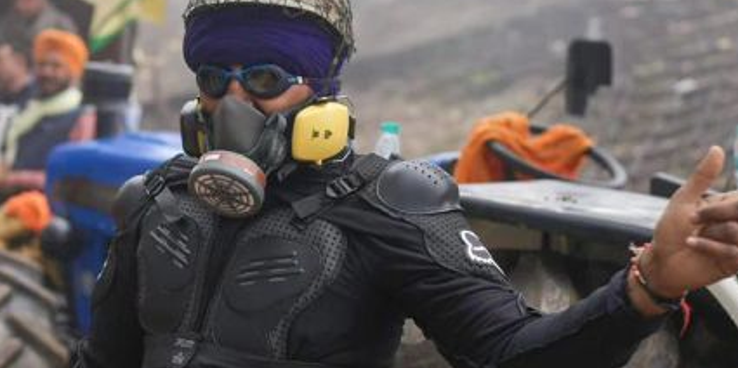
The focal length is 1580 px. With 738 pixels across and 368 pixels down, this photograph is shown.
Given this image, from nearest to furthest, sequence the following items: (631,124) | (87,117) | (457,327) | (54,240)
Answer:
(457,327) < (54,240) < (87,117) < (631,124)

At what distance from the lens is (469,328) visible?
241 cm

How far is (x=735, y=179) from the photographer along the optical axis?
5.67 meters

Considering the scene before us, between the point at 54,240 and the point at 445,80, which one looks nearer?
the point at 54,240

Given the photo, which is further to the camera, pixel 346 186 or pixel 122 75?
pixel 122 75

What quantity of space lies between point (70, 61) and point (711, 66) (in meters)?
12.3

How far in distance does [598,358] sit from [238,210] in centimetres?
57

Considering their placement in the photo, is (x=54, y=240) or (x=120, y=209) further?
(x=54, y=240)

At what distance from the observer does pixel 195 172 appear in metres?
2.38

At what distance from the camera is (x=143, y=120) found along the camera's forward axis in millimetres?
19983

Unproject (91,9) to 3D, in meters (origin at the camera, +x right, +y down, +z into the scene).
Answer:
(-2.23, -1.41, 12.61)

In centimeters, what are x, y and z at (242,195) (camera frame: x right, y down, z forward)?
(-19, 2, 236)

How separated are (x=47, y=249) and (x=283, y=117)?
3.00 m

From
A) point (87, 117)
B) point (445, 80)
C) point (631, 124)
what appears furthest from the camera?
point (445, 80)

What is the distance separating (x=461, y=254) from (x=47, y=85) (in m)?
6.07

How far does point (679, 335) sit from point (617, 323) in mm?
836

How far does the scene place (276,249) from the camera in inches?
96.8

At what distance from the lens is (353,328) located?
2.48 meters

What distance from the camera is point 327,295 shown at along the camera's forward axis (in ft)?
8.01

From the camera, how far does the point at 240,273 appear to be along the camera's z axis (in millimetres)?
2466

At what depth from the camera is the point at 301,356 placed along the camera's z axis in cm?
244

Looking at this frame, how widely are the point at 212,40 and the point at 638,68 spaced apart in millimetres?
17539

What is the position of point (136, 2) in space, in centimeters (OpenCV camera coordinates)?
(-163, -127, 1102)
